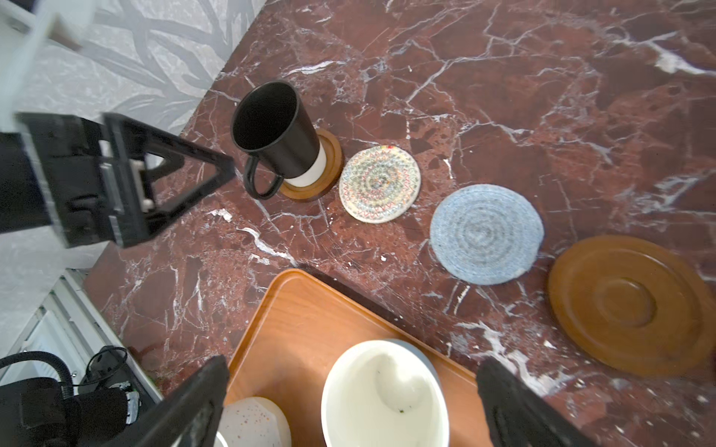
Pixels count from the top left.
Prompt: The light blue cup is the target. How far do I shift sideways and vertically to align, in meters? Answer in JSON. Count left and down as positive.
Response: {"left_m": -0.037, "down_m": 0.171}

Prompt: nearest to the jaws — the blue-grey coaster at [485, 233] or the brown wooden coaster at [331, 162]? Answer in JSON.
Response: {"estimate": "blue-grey coaster"}

Prompt: How big is the sideways gap from the hand to the cream woven coaster at [379, 183], and which way, in meters? Answer in JSON. Count left as positive.
Response: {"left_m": -0.044}

Prompt: Tell me whether the jaws would still fall short of the light blue cup once pushed 0.05 m along their axis. Answer in JSON.
Response: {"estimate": true}

Prompt: Suppose you drive the end effector forward by 0.2 m. Would you still come up short of the cream woven coaster at [379, 183]? Answer in JSON.
Response: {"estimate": true}

